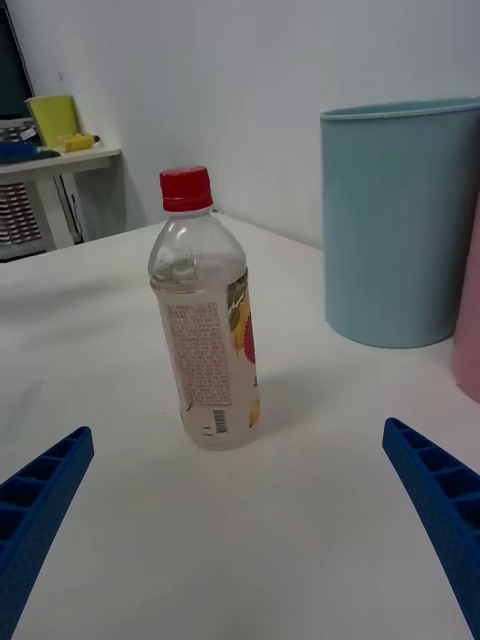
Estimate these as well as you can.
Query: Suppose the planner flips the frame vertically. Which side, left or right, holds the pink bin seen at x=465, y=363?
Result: right
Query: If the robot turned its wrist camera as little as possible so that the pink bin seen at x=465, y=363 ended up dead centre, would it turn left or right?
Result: right
